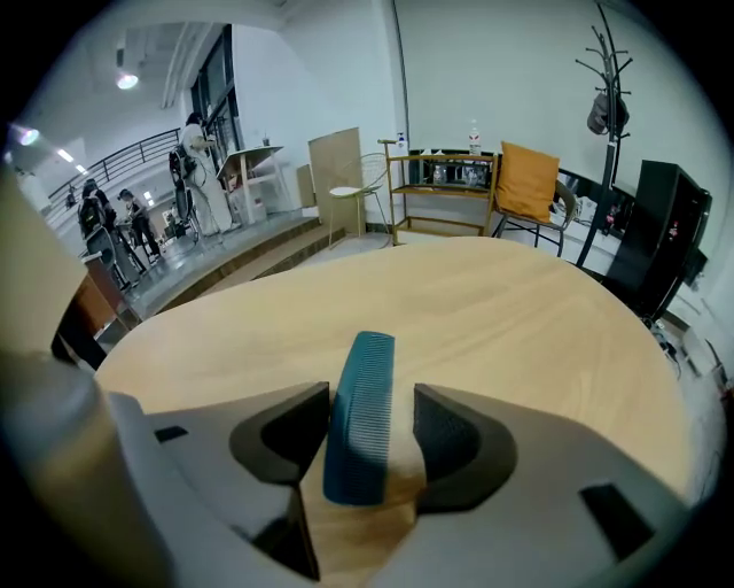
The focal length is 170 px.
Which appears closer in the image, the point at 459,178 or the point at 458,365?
the point at 458,365

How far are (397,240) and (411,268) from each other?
1196mm

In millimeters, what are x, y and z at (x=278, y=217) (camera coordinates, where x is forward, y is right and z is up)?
(1668, -1009, 894)

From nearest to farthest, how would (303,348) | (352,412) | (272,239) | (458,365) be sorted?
(352,412), (458,365), (303,348), (272,239)

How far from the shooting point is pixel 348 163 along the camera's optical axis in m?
1.358

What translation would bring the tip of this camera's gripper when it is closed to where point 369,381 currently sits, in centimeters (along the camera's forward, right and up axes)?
(0.1, 0.7, -0.1)

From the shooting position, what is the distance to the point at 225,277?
42.72 inches

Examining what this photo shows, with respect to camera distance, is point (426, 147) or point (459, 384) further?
point (426, 147)

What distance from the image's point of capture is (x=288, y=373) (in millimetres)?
121

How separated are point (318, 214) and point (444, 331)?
2059 millimetres

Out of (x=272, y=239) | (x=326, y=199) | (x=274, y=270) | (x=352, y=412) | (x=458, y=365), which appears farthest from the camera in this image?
(x=326, y=199)

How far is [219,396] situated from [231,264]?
1.421m

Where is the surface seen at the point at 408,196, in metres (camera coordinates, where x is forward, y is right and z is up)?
(1.338, 0.330, 0.873)

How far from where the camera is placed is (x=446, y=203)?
122.8cm

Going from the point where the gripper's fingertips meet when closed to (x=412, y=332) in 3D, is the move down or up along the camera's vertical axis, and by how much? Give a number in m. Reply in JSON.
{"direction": "up", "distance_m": 0.025}

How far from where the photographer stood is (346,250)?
1405mm

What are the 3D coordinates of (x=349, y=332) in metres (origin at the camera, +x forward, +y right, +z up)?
(0.148, -0.018, -0.029)

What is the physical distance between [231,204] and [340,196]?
195.8 cm

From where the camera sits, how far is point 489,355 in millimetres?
116

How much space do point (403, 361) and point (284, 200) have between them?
2319 mm

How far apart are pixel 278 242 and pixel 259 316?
1.526 meters

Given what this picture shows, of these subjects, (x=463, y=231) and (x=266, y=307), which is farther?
(x=463, y=231)

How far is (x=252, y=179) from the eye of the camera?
1326 millimetres

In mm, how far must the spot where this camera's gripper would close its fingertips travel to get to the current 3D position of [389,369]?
22

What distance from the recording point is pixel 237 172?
5.641 feet

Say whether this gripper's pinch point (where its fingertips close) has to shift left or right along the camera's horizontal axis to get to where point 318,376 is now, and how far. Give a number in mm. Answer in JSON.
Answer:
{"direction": "left", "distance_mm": 31}

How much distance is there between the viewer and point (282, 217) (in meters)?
1.703
